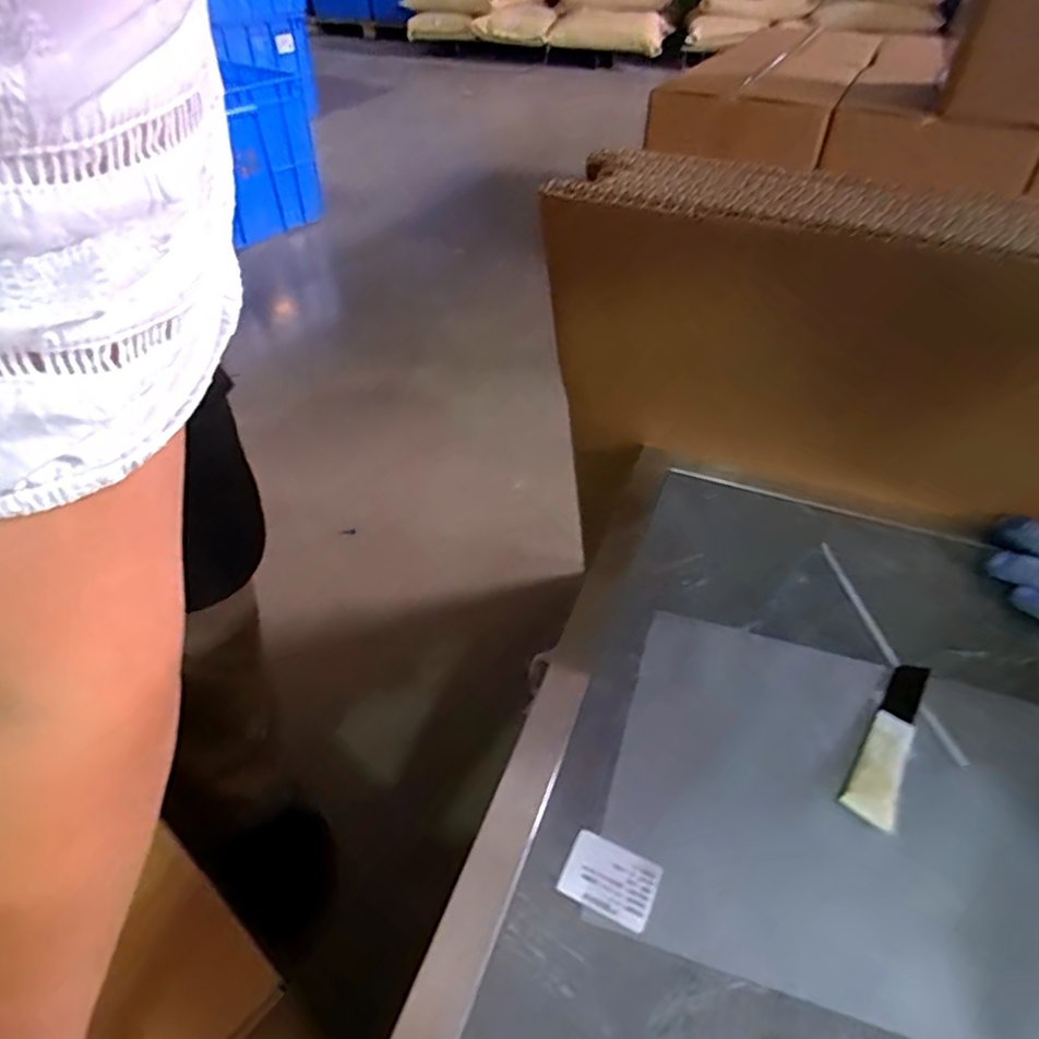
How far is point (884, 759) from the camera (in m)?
0.355
